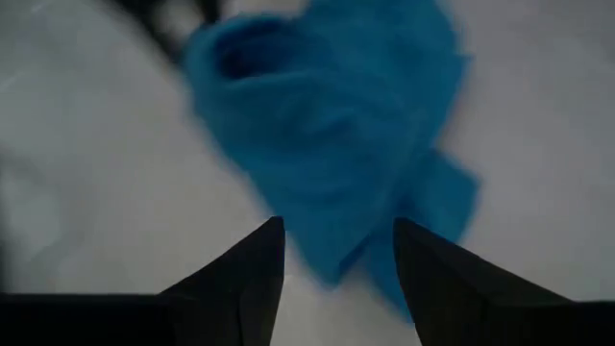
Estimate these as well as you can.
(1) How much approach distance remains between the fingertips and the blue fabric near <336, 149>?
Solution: about 8.0 centimeters
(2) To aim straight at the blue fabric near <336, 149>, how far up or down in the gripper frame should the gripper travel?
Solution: up by 0.5 centimeters
